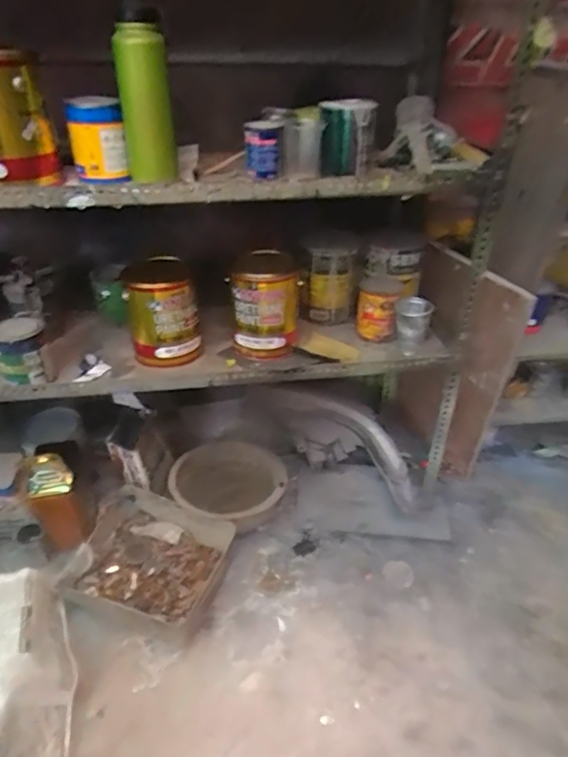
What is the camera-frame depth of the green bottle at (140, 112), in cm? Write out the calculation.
Opposite edges: (134, 20), (154, 183)
Actual size across the view ≈ 27.7 cm
Size in the image = sqrt((154 - 134)^2 + (183 - 20)^2) = 164 px
Focal length ≈ 510 px
Distance = focal length * actual size / size in the image = 510 * 27.7 / 164 = 86.1 cm
